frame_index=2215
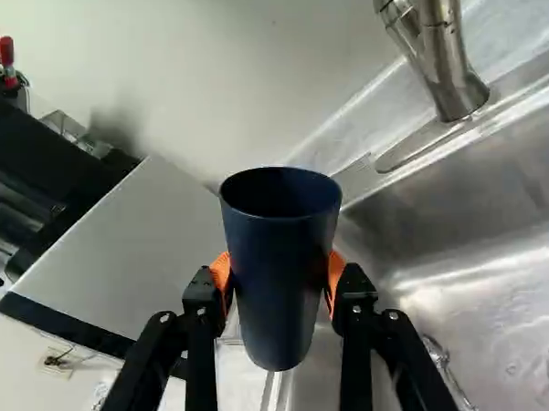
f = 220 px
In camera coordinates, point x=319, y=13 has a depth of 0.340 m.
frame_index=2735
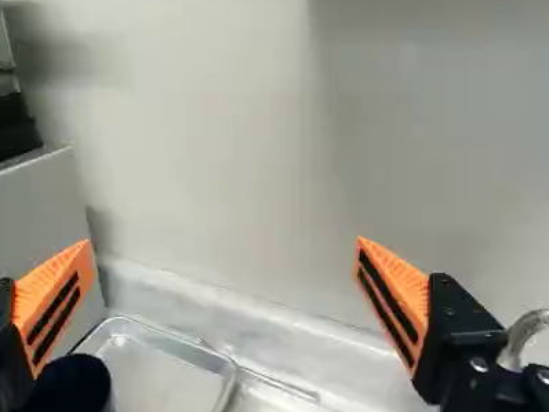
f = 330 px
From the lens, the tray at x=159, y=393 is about 0.458 m away.
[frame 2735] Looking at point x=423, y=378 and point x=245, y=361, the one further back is point x=245, y=361.
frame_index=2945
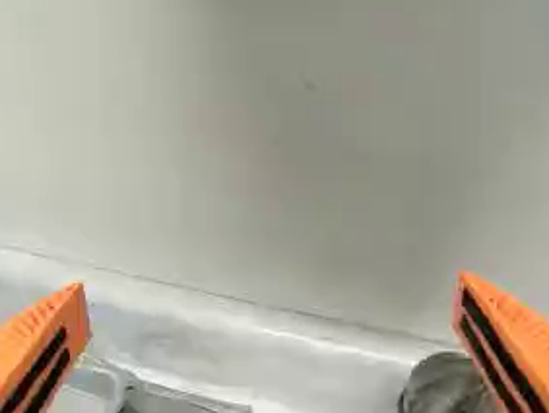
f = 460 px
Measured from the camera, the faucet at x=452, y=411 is 0.237 m away.
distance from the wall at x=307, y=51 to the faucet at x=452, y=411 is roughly 0.208 m
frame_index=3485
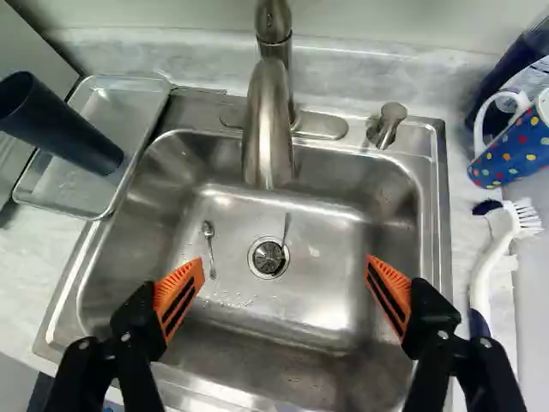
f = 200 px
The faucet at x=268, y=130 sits 0.173 m from the camera.
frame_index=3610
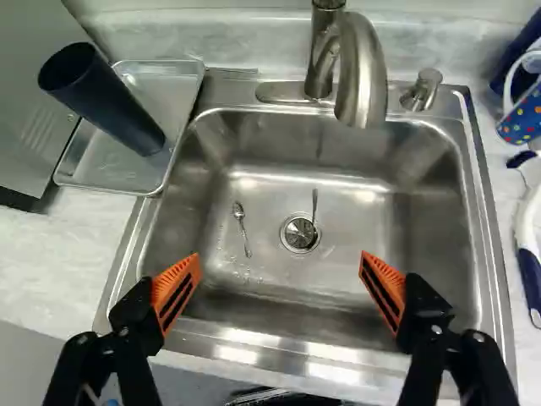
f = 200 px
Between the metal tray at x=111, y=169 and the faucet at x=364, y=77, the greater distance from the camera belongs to the metal tray.
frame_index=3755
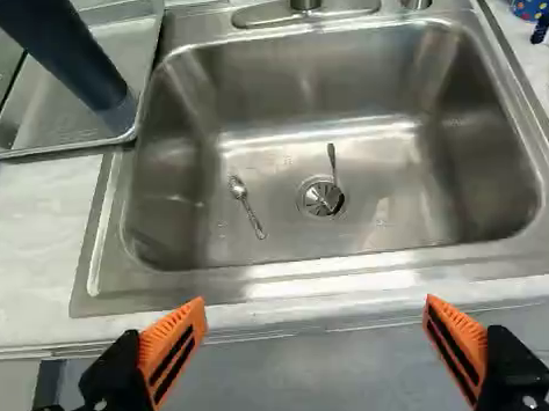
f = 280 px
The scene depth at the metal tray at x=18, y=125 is 0.482 m.
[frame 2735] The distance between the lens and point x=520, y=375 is 0.125 m.
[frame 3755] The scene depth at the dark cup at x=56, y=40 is 0.379 m.
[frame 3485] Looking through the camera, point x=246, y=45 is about 0.369 m away.
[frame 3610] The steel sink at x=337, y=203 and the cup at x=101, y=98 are 0.450 m apart.
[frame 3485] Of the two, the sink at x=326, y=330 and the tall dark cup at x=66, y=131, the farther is the sink.
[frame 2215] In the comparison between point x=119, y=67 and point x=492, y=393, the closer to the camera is point x=492, y=393.
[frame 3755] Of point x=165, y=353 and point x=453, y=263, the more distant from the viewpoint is point x=453, y=263.
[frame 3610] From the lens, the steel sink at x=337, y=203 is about 0.467 m away.
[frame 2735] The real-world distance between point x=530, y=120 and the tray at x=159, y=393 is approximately 0.524 m.
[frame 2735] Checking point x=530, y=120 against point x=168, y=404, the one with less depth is point x=530, y=120.
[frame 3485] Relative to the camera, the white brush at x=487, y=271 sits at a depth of 0.298 m.
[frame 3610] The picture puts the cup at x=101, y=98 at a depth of 0.277 m.
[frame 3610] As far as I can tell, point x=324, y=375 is 0.286 m from the camera.
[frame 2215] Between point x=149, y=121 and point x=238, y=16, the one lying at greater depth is point x=149, y=121.
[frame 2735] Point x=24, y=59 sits 0.430 m from the camera.
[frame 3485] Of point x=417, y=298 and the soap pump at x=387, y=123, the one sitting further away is the soap pump at x=387, y=123.
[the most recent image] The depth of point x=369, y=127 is 0.616 m.
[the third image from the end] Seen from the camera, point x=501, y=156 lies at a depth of 0.281 m.
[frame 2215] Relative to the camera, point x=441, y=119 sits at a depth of 0.295 m.
